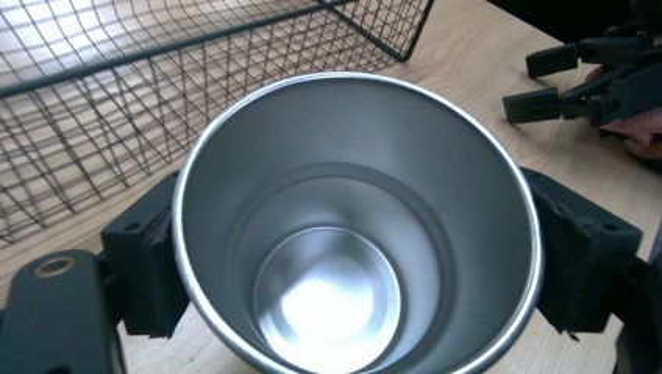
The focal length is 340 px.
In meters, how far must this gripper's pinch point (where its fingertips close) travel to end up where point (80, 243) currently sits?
0.148

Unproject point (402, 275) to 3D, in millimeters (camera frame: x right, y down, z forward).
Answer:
(22, 28, 107)

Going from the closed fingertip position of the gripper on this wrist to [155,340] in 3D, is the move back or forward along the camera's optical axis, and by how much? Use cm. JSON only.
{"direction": "forward", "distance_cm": 4.3}

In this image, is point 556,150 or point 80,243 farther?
point 556,150

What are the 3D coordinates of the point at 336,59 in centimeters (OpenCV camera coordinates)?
(0.5, -11.2, 29.7)

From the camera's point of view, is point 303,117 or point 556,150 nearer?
point 303,117

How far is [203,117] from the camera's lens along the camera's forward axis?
0.230m

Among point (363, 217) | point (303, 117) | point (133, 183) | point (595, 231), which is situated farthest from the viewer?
point (133, 183)

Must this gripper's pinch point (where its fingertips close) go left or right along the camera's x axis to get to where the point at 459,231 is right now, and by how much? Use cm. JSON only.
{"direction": "right", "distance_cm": 3.0}

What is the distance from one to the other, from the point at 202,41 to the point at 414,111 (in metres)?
0.107

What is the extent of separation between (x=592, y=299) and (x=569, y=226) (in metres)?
0.015

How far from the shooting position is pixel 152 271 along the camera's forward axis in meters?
0.067

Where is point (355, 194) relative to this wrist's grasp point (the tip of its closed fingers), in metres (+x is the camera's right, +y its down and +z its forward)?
(0.003, 0.007, 0.000)

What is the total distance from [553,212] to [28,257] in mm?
213

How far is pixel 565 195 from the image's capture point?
7.7 centimetres

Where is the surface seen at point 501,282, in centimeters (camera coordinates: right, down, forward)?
(3.7, 2.1, 7.2)

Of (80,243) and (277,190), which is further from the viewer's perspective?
(80,243)

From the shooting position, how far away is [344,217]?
113 mm

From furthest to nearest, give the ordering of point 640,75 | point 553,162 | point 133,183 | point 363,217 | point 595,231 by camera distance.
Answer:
point 553,162
point 640,75
point 133,183
point 363,217
point 595,231

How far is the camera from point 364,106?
0.092m

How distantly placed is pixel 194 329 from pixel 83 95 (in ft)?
0.579

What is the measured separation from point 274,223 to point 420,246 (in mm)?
45

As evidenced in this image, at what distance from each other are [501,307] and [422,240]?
1.41 inches

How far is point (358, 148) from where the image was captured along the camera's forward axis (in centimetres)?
10.0

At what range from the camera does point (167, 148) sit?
20.8 centimetres

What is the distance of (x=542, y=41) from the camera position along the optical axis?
0.397m

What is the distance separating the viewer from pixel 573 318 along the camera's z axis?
0.069 meters
